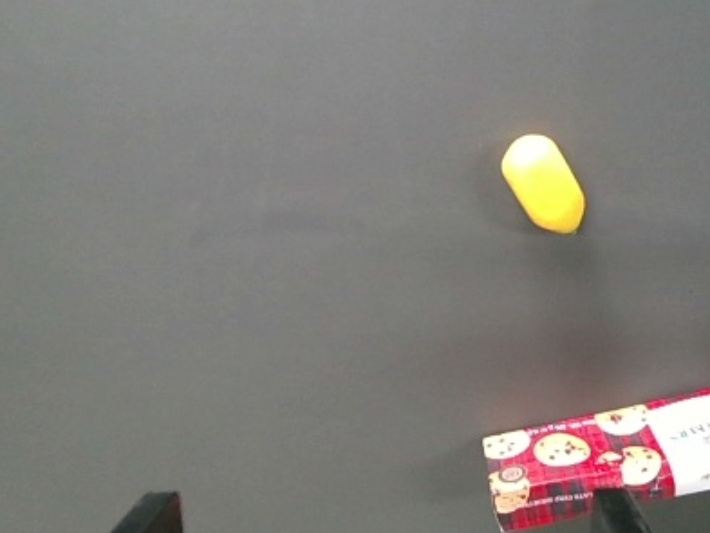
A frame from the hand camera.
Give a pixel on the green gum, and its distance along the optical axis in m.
I don't see any green gum in this image.
Along the viewing direction, how far away is the box?
Approximately 0.555 m.
